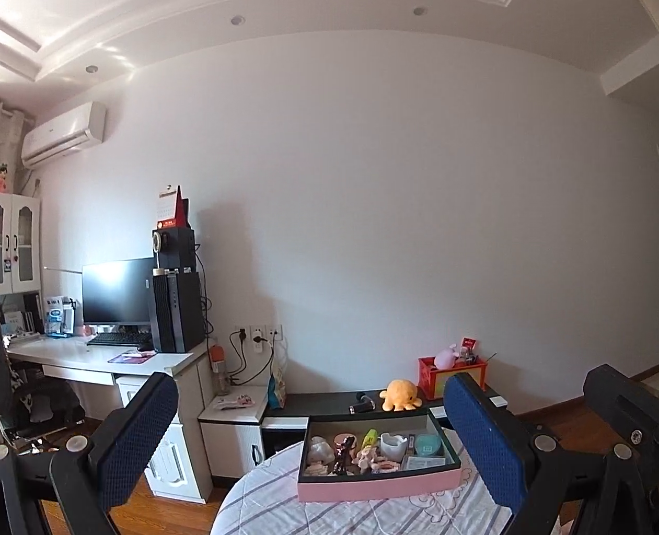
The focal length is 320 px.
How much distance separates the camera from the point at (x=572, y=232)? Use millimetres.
1704 millimetres.
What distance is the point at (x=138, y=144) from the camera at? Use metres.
1.685 metres.
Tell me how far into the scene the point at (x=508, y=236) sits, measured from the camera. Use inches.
66.9 inches.
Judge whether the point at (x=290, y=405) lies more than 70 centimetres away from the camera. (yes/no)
Yes.
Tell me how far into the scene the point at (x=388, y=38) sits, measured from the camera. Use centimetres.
169.5 centimetres.
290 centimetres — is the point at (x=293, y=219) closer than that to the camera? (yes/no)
Yes.
